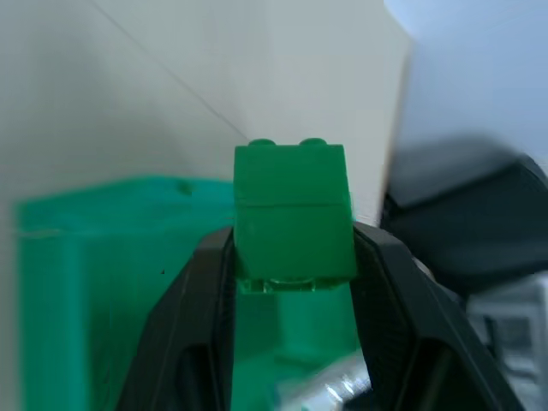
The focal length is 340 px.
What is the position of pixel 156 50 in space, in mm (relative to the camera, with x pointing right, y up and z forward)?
(-90, 123, 267)

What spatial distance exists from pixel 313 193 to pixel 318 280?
0.02m

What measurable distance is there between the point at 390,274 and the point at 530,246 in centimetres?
96.1

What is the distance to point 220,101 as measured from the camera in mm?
297

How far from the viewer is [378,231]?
8.6cm

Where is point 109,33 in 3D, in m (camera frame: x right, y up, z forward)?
(-0.117, 0.125, 0.244)

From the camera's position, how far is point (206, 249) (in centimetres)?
7.8

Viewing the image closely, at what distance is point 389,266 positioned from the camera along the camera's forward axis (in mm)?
68

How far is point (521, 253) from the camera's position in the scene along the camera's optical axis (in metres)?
0.82

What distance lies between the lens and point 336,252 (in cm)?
8.4

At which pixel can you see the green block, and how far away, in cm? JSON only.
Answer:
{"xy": [293, 215], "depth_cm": 8.7}

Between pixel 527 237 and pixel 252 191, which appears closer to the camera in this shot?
pixel 252 191

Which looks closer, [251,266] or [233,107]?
[251,266]

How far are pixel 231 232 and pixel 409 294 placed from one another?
46 millimetres

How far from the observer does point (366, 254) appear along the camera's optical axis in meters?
0.08

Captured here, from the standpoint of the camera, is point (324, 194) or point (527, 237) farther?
point (527, 237)

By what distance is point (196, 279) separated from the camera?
0.223 feet

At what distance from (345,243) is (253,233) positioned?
0.076ft
